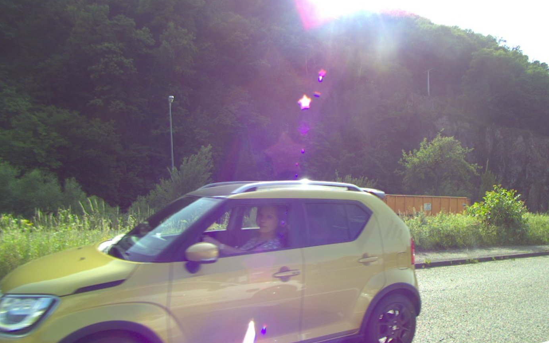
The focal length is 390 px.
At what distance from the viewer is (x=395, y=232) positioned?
437cm

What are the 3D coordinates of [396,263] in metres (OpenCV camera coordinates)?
(1.12, 0.81, 3.50)

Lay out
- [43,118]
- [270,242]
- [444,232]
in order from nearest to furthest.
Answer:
[270,242]
[444,232]
[43,118]

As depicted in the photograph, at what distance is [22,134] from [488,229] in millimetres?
67012

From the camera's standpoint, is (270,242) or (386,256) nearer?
(270,242)

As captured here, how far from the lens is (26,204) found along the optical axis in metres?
31.1

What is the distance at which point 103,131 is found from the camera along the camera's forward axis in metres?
67.1

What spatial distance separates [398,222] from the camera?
438 centimetres

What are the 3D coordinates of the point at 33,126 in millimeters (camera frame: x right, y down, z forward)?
(-39193, -6893, 66181)

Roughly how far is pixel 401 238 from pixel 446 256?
66 centimetres

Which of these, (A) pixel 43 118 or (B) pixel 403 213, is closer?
(B) pixel 403 213

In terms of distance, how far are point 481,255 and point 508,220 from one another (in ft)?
15.4

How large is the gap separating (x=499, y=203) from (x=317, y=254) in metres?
12.4

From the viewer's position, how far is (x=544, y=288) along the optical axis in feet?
19.1

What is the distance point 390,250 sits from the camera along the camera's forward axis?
349cm

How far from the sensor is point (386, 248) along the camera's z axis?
3457 mm

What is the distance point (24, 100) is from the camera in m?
70.2

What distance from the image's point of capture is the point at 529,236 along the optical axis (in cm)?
1246

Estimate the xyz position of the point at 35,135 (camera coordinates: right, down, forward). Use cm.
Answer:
(-3563, -505, 6060)

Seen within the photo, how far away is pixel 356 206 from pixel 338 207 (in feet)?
0.61

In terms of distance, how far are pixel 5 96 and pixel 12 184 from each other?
49089mm

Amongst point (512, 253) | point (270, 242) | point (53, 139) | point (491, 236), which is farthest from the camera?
point (53, 139)

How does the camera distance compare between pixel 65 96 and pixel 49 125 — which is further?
pixel 65 96
